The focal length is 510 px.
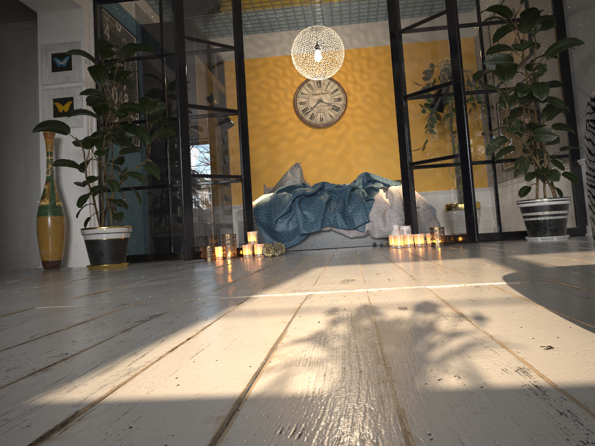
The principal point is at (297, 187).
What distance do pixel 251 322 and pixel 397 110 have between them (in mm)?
3514

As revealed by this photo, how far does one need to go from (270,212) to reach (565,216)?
94.0 inches

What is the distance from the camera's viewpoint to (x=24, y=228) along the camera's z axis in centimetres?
474

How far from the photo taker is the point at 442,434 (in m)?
0.40

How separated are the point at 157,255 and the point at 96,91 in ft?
4.68

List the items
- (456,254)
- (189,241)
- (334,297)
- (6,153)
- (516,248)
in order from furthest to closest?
(6,153), (189,241), (516,248), (456,254), (334,297)

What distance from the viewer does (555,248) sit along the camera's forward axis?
2.65 metres

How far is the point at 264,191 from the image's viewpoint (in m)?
6.58

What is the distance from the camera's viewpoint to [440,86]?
393 cm

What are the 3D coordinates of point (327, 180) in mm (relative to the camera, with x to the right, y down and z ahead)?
(404, -94, 6941)

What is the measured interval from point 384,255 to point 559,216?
56.1 inches

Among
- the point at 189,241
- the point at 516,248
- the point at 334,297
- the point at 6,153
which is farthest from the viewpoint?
the point at 6,153

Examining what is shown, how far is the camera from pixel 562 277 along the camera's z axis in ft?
4.50

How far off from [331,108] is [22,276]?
182 inches

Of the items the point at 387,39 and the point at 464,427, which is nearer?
the point at 464,427

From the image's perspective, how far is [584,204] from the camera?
4041 mm

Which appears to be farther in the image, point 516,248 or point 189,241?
point 189,241

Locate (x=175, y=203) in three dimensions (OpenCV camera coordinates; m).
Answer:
(-1.04, 0.13, 4.39)

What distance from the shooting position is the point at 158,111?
4.17 m

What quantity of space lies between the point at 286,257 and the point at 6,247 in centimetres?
283

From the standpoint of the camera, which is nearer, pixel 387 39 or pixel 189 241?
pixel 189 241

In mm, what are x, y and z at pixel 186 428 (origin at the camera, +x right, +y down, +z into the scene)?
(-98, 213, 454)

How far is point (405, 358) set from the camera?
644 mm
